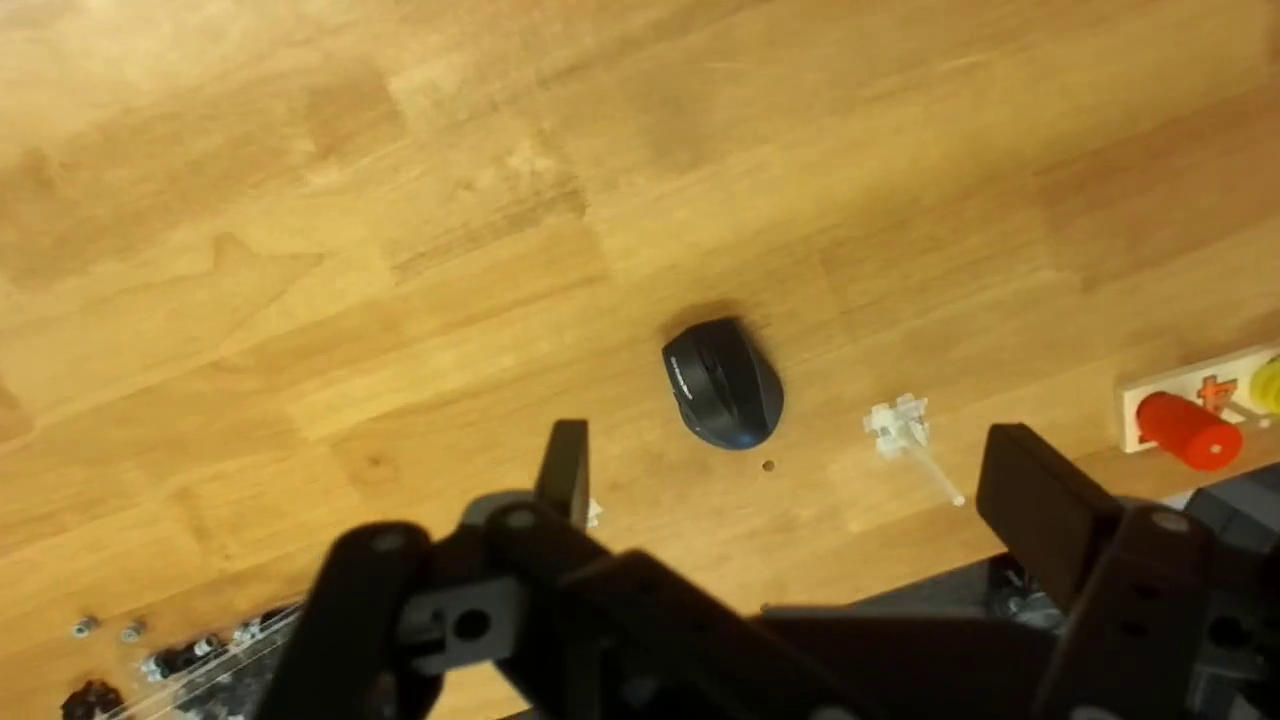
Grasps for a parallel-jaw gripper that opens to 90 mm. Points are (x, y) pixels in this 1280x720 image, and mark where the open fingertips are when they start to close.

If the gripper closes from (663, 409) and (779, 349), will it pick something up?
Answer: Yes

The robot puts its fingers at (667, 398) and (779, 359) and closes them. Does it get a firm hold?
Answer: Yes

